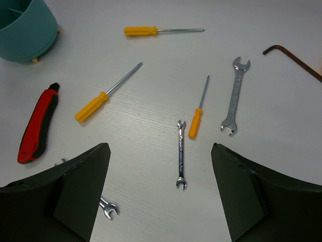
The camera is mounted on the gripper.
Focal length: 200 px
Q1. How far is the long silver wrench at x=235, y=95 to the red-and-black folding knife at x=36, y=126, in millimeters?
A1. 343

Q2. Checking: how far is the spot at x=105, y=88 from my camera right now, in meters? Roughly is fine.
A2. 0.37

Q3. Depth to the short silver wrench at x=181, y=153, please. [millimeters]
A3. 307

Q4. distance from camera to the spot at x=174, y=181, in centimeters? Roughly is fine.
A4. 29

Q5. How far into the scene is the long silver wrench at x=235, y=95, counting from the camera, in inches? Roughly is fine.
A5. 13

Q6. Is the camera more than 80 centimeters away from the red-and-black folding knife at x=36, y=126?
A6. No

